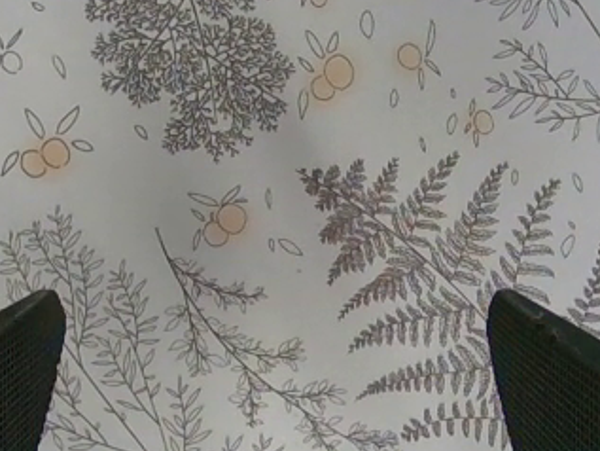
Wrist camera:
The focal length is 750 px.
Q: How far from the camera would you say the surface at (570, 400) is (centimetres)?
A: Looks like 10.9 centimetres.
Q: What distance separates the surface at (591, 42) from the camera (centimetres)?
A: The depth is 25.2 centimetres.
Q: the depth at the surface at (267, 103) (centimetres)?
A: About 24.3 centimetres.
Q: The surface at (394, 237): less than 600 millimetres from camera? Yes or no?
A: Yes
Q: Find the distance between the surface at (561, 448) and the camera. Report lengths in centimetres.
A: I'd say 11.3 centimetres.
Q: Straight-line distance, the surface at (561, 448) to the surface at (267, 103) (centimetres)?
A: Looks like 15.7 centimetres.
